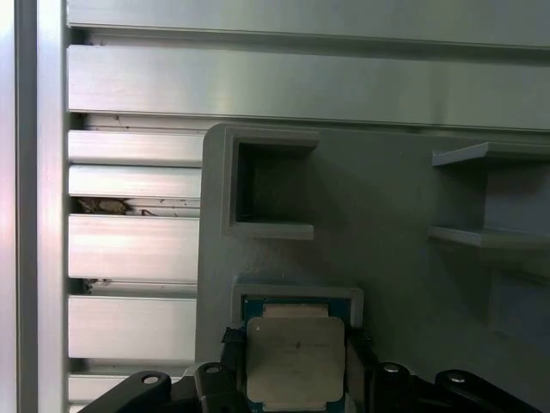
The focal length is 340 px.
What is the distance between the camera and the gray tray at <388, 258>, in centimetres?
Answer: 16.0
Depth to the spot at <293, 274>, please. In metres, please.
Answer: 0.159
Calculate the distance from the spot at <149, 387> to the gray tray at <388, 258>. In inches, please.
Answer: 4.5
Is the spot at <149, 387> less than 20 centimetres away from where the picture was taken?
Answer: yes
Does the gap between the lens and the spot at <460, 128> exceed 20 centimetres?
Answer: no
